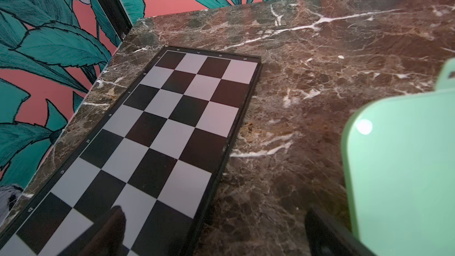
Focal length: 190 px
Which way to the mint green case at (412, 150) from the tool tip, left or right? right
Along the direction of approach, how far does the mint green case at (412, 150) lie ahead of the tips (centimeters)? ~1.2 centimeters
